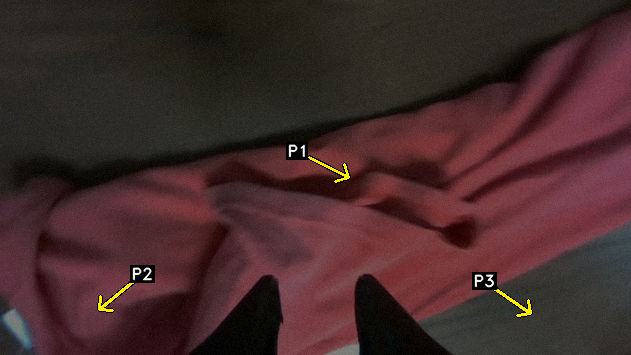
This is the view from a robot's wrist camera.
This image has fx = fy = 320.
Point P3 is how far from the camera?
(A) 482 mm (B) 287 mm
B
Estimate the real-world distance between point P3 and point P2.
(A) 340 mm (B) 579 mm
A
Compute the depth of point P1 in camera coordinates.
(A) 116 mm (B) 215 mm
B
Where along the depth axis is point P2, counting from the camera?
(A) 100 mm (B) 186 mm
B
